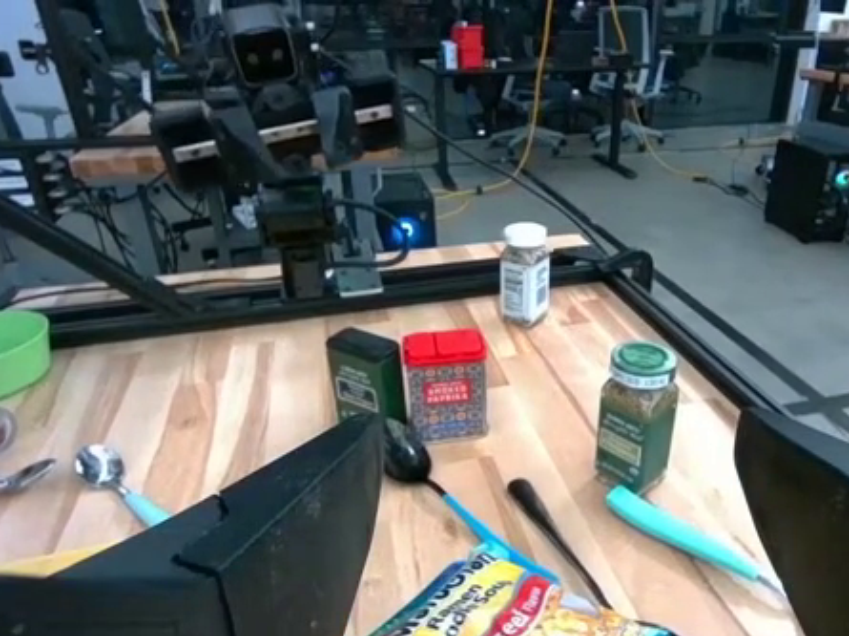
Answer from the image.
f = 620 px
the green-lidded jar at (640, 398) longest visible dimension (meters) ... 0.11
the small spice jar at (445, 354) longest visible dimension (meters) ... 0.09
grip width for the small spice jar at (445, 354) (meters) ... 0.06
the green-lidded jar at (640, 398) est. width (meters) ... 0.05
the packet depth (meters) ... 0.30
